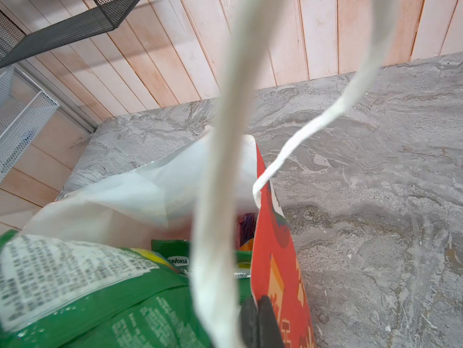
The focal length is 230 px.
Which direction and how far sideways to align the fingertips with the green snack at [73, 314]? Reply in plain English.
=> That's 2.9 in to the left.
